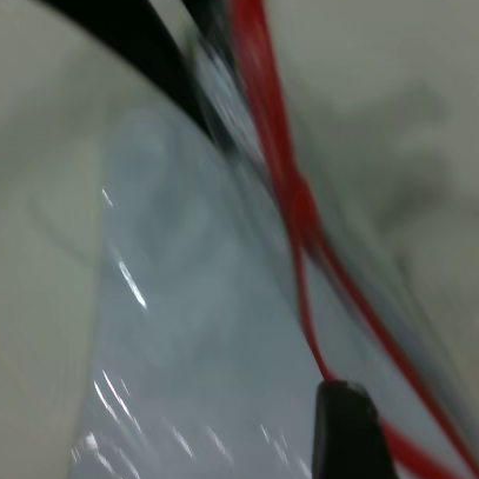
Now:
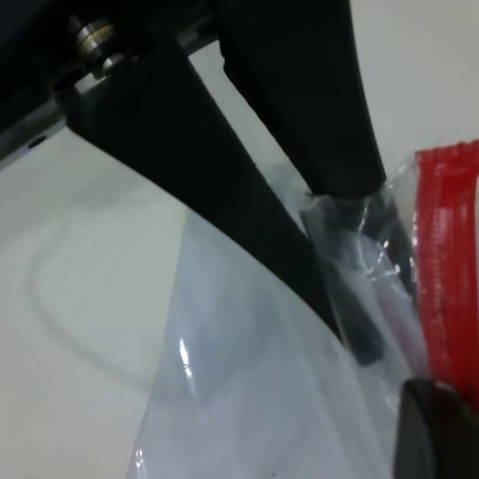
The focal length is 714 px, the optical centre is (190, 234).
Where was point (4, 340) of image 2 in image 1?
[27, 308]
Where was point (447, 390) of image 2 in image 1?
on the gripper
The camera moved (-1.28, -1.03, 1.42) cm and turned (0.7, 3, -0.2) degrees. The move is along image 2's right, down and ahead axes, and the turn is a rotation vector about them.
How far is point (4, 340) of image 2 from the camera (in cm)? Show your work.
Same point in image 1: (27, 308)
Lens distortion: small
With the camera's turn undone = (27, 308) rotated by (-0.7, -3, 0.2) degrees = (-13, 317)
Disparity in y = 317 - 340 = -23 px
Pixels from centre = 317 - 234 = 83 px
Depth = (focal length * move down - pixels from centre * move ahead) / disparity = (714 * (-1.03) - 83 * 1.42) / (-23) = (-735.42 - 117.86) / (-23) = -853.28 / (-23) = 37.1 cm
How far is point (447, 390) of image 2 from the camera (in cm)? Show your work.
Same point in image 1: it moves with the camera, so can't triangulate
Depth by eye ≈ 11.8 cm
